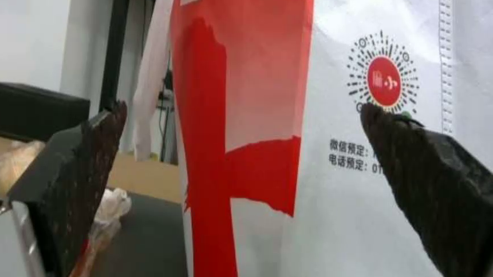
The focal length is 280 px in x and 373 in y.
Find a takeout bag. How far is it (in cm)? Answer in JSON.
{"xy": [299, 14], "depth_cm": 16.4}
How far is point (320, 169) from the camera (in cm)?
15.2
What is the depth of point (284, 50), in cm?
16.4
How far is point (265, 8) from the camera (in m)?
0.17
